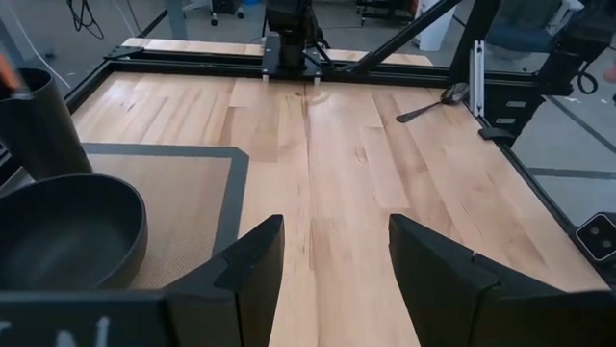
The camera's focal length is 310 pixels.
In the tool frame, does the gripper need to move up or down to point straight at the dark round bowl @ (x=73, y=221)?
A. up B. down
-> B
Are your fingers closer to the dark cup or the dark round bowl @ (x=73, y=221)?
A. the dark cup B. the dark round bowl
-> B
